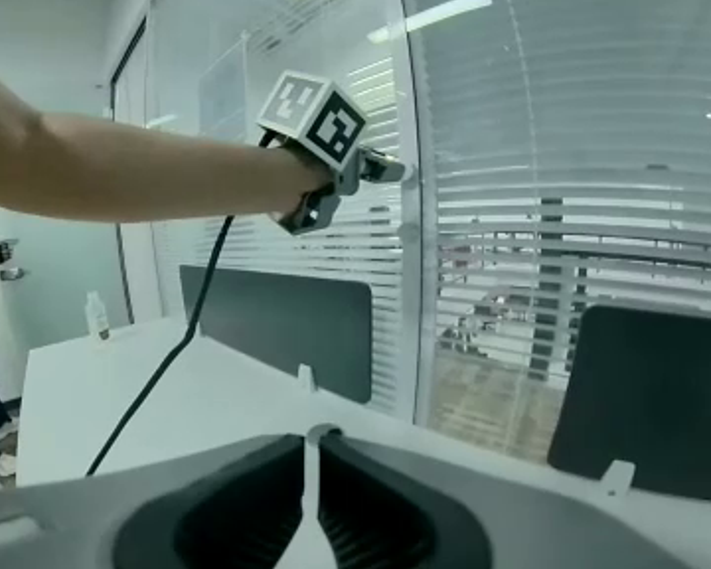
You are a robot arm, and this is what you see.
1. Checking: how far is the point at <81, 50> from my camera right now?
It's 143.8 cm away.
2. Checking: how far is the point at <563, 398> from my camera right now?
It's 34.2 cm away.
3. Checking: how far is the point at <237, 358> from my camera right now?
It's 74.5 cm away.
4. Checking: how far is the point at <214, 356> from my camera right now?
It's 75.4 cm away.
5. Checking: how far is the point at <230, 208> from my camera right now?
It's 26.0 cm away.
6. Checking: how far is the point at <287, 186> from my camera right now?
It's 28.0 cm away.
